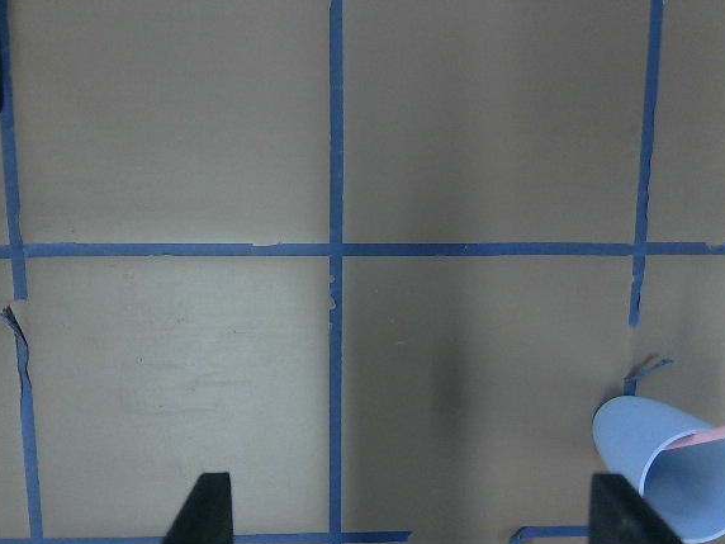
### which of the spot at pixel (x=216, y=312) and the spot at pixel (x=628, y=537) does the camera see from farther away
spot at pixel (x=216, y=312)

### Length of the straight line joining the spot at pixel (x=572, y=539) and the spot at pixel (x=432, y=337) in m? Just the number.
0.214

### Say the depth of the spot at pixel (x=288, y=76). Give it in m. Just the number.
0.438

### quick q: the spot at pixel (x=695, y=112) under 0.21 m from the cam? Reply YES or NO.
NO

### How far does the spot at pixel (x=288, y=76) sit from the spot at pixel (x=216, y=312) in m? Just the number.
0.188

